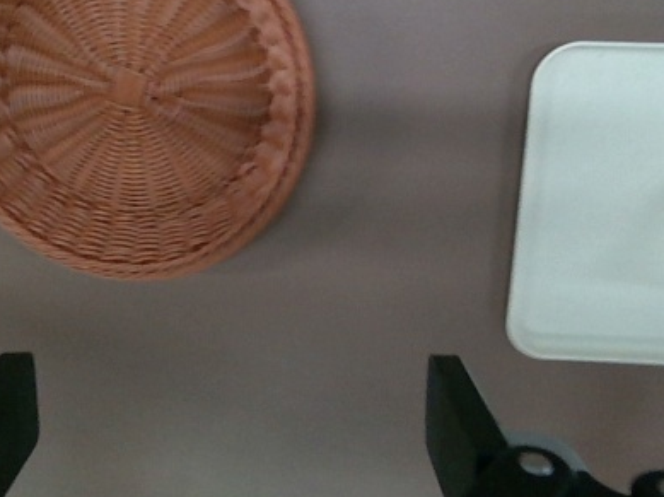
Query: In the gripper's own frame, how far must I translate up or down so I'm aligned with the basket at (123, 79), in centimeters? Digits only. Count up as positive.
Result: 4.8
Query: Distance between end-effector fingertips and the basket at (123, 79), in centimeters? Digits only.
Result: 39.6
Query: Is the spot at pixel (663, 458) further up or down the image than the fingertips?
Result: down
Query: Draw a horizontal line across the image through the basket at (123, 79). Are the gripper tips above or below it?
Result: below
